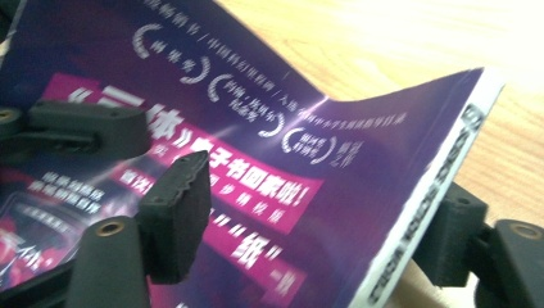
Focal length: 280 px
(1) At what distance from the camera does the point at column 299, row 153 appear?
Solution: Approximately 12.2 centimetres
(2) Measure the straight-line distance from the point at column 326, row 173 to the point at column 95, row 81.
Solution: Approximately 10.5 centimetres
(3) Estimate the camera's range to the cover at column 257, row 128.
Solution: Approximately 13.5 centimetres
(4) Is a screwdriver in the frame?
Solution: No
